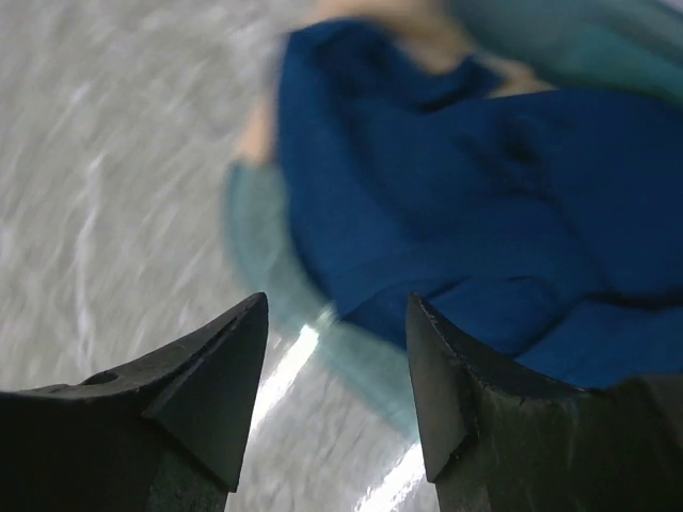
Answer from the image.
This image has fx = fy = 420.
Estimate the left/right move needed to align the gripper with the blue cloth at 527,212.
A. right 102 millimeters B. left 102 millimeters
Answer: A
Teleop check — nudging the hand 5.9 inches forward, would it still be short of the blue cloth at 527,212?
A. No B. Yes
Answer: A
